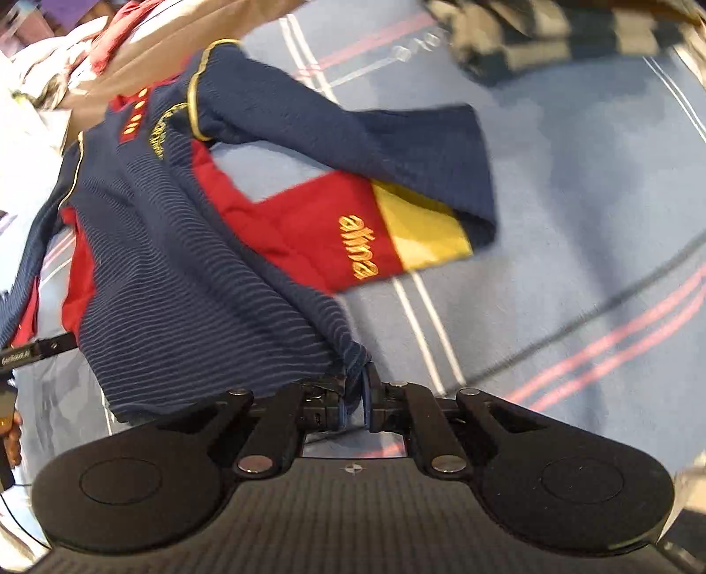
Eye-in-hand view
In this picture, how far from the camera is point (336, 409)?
9.5 centimetres
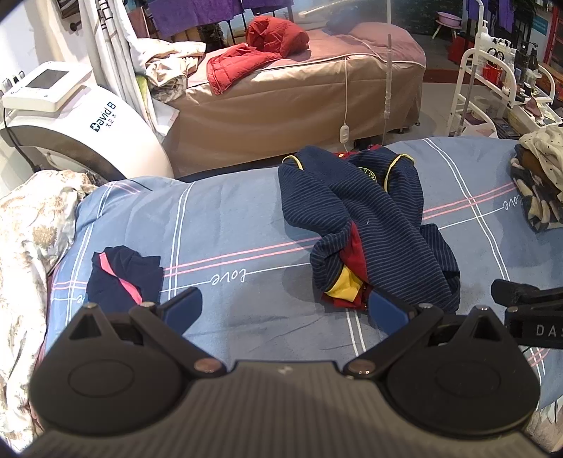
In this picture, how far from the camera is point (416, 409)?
4.1 centimetres
